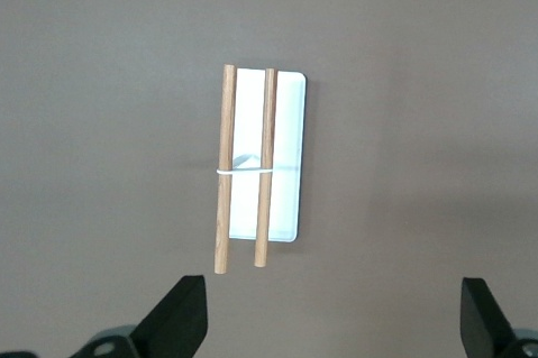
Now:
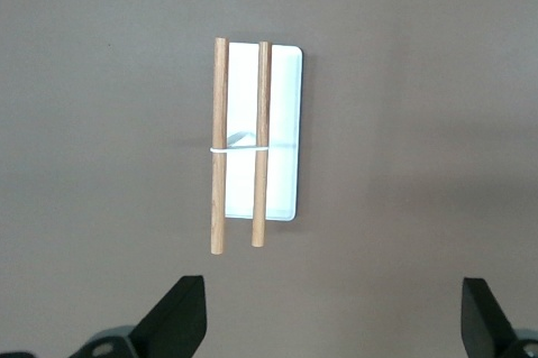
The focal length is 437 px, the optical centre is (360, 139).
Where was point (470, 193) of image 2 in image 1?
[467, 216]
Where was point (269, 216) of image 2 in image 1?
[271, 237]
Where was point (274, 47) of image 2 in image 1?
[280, 74]
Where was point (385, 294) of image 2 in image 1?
[385, 316]
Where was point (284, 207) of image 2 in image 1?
[286, 228]
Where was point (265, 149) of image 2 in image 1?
[269, 172]
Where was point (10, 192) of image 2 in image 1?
[18, 211]
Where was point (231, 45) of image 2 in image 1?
[239, 71]
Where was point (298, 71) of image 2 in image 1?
[301, 96]
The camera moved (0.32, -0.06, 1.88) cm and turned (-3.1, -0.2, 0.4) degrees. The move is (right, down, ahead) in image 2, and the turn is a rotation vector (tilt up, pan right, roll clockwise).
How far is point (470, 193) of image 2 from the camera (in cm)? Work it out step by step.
Match in image 1: (467, 216)
Lens distortion: small
Without the rotation = (467, 216) rotated by (3.1, 0.2, -0.4) degrees = (468, 191)
Parallax in x = 468 - 470 = -2 px, too small to triangulate
Depth ≈ 61.3 cm
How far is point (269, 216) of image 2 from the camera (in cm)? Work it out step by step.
Match in image 1: (271, 237)
Lens distortion: small
Without the rotation = (271, 237) rotated by (3.1, 0.2, -0.4) degrees = (274, 213)
Parallax in x = 274 - 269 = 5 px, too small to triangulate
Depth ≈ 60.3 cm
